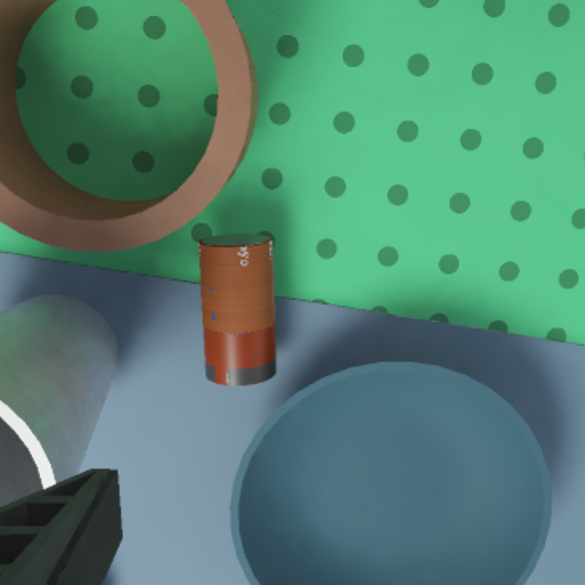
dist the spot at pixel (335, 70) to the bowl at (391, 507)? Use centimeters. Just the number.
Answer: 17.1
dist the battery at (238, 308) to the spot at pixel (345, 384)? Use centimeters. Just the number.
Answer: 5.1
dist the spot at pixel (260, 268) to the spot at pixel (228, 75)? Use centimeters. Just the number.
Answer: 6.7
dist the spot at pixel (93, 8) to the spot at pixel (582, 464)? Use centimeters. Just the number.
Answer: 25.4
camera to the bowl at (391, 507) distance pls
Use centimeters. Just the number.
Answer: 29.0
please estimate depth for the battery at (238, 308)
Use centimeters. Just the number.
Answer: 24.6
How far is the spot at pixel (228, 75) from me, looking through this camera? Use centimeters. Just the number.
Answer: 20.8
